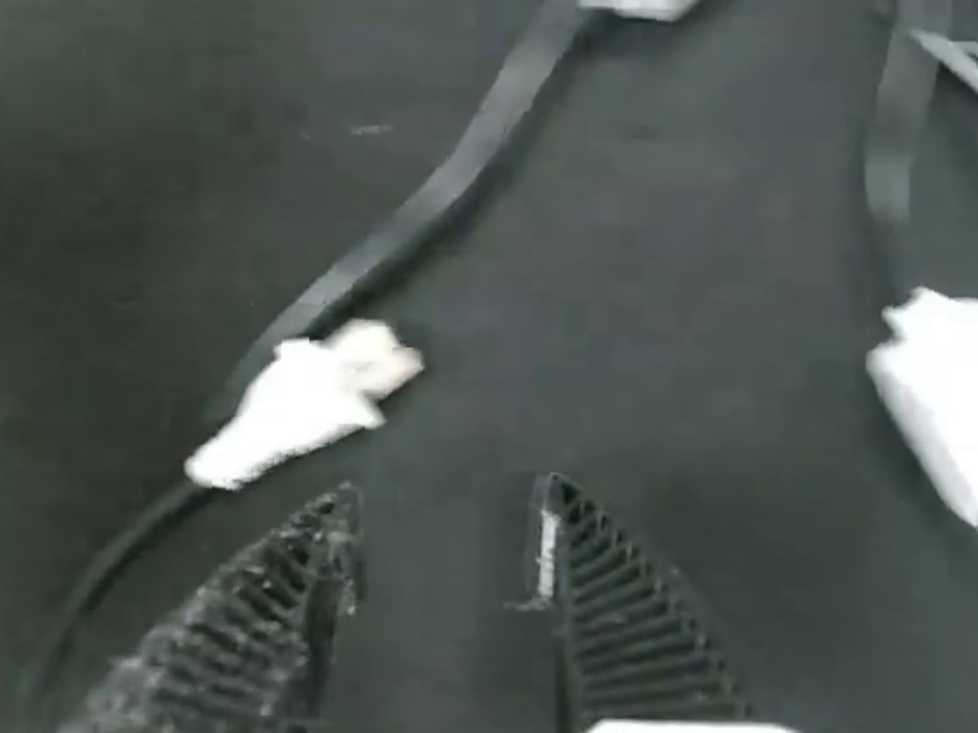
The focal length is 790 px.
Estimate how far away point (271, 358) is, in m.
0.179
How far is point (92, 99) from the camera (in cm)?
17.4
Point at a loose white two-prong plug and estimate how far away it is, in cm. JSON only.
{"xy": [299, 403], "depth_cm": 17.4}
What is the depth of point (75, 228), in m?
0.176
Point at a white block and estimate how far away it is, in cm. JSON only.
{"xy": [945, 389], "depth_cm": 17.6}
